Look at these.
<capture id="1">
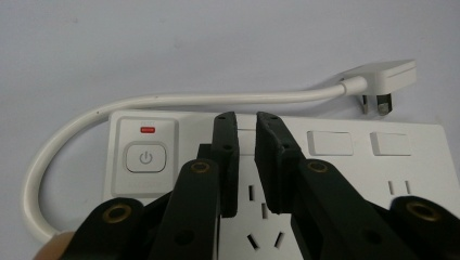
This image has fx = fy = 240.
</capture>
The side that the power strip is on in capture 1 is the right.
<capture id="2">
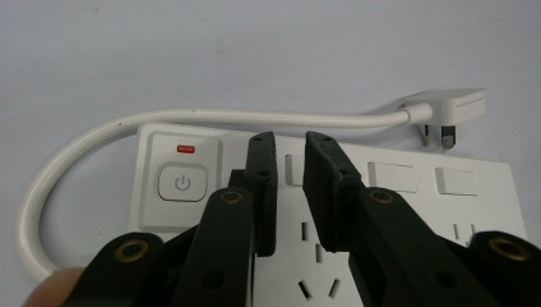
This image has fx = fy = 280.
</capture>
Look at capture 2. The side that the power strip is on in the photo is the right.
